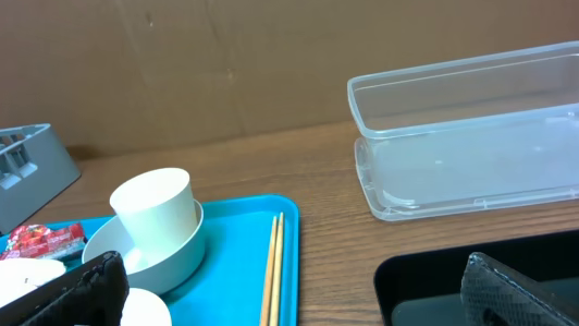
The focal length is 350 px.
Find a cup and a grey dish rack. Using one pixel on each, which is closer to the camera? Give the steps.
Cup: pixel (151, 201), depth: about 34.1 cm
Grey dish rack: pixel (11, 166), depth: about 51.6 cm
Compare the depths: 34.1 < 51.6
Closer to the camera: cup
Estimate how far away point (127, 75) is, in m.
0.61
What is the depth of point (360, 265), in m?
0.33
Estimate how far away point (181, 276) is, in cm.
33.8
